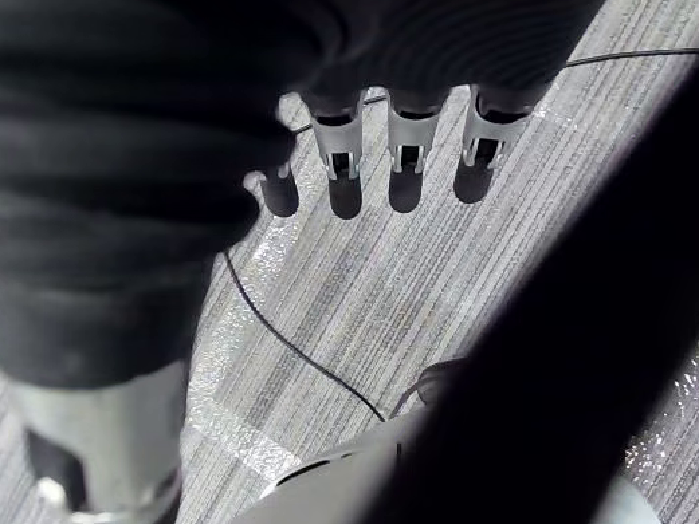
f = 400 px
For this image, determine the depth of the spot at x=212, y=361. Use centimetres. 65.8
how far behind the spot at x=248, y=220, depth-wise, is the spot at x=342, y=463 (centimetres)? 9.1
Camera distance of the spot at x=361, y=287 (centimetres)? 62.5
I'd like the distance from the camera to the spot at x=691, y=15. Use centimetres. 57.6
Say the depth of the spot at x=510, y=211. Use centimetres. 59.2
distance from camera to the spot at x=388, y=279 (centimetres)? 61.7
